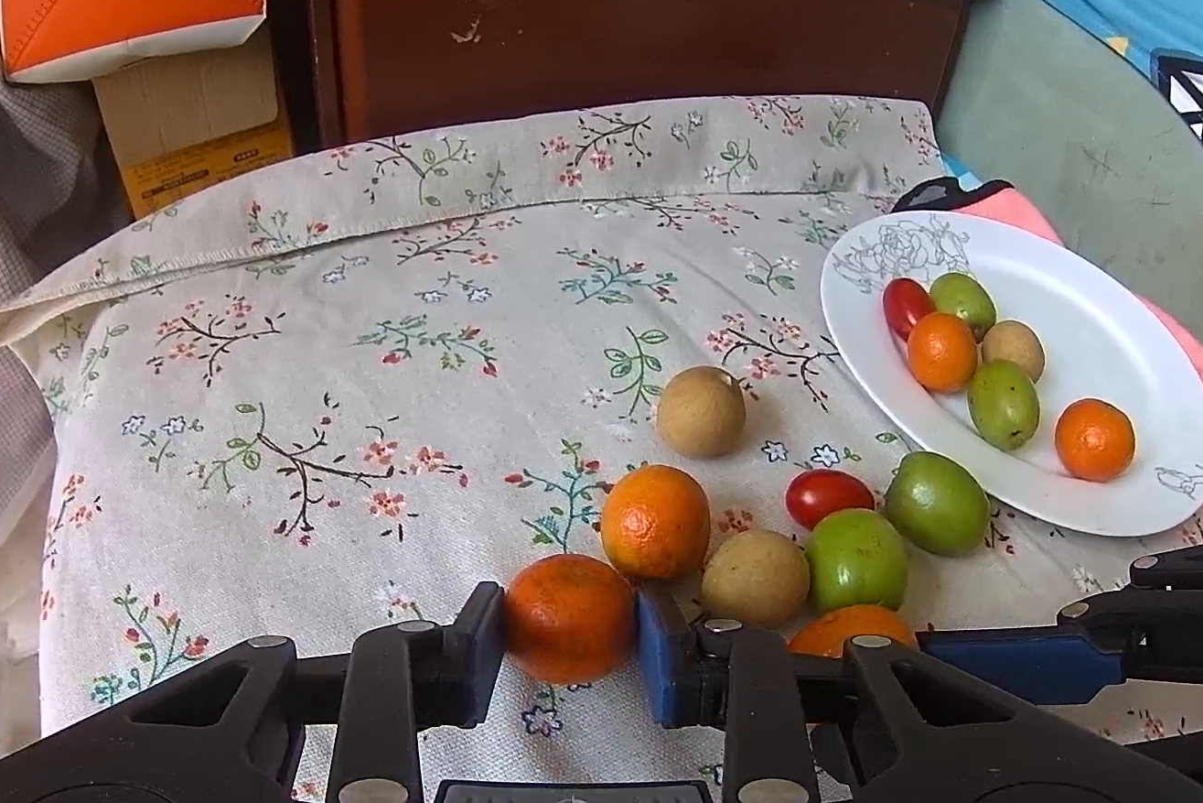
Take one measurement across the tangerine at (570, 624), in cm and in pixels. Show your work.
Real span ≈ 2.9 cm
Edges: (567, 554), (574, 684)
Span in pixels = √((574 − 567)² + (684 − 554)²) = 130 px
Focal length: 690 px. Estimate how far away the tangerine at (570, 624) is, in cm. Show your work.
Depth = focal length × real span ÷ span in pixels = 690 × 2.9 ÷ 130 = 15.4 cm
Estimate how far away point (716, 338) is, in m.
0.25
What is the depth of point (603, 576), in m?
0.15
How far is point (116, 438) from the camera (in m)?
0.20
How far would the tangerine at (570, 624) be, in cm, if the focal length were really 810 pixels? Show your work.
Depth = focal length × real span ÷ span in pixels = 810 × 2.9 ÷ 130 = 18.1 cm
